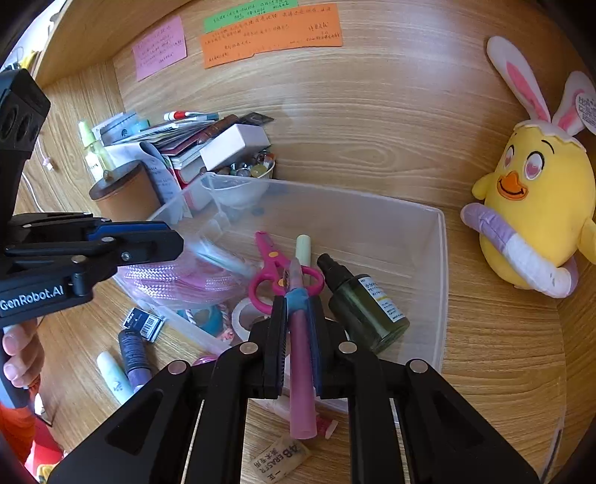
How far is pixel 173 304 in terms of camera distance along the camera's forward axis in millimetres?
132

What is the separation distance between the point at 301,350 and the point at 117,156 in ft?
1.189

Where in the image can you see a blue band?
(297,300)

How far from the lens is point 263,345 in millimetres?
83

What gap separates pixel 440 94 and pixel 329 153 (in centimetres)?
17.6

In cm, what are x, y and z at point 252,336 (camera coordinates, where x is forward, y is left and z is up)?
(8.9, 1.7, -3.7)

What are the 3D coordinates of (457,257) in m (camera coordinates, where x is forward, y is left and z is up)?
(0.214, -0.186, -0.012)

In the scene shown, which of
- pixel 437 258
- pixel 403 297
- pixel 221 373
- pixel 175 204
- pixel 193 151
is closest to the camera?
pixel 221 373

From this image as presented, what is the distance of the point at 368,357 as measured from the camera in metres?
0.072

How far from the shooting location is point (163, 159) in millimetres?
260

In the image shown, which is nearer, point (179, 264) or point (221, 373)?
point (221, 373)

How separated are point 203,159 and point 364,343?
11.41 inches

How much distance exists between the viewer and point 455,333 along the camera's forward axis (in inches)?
6.09

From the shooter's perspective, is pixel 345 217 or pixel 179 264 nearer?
pixel 179 264

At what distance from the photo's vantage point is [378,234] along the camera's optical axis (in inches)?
8.05

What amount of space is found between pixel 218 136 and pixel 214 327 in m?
0.227

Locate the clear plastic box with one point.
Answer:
[442, 283]

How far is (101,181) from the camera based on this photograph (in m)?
0.232

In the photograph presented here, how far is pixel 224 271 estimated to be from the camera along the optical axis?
18.1 cm
